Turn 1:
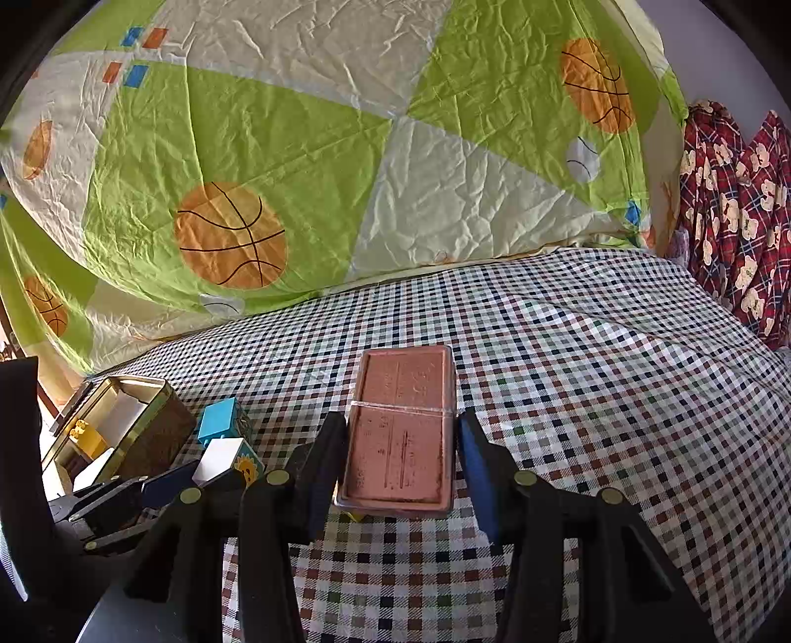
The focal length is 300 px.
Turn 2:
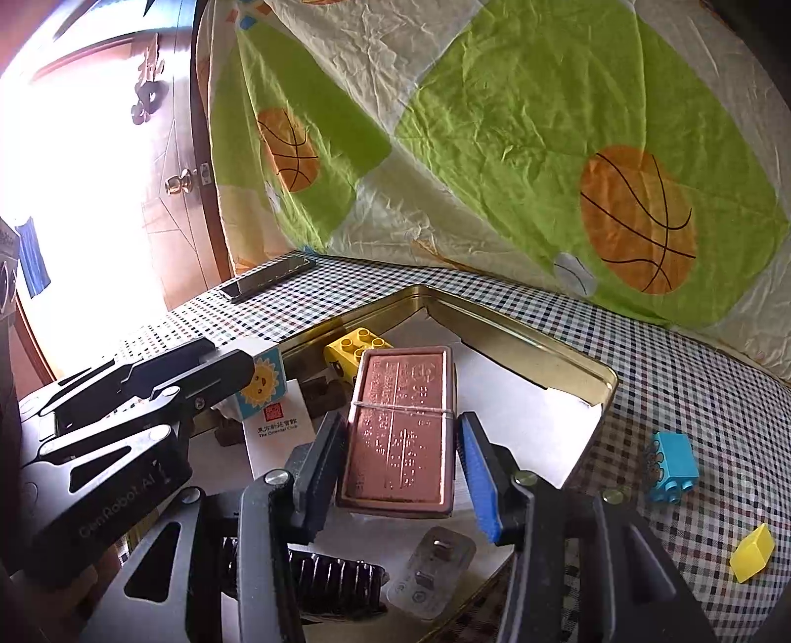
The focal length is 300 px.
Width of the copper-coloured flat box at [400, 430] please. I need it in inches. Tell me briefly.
About 1.6 inches, judging by the image.

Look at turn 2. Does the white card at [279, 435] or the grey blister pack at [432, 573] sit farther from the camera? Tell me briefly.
I think the white card.

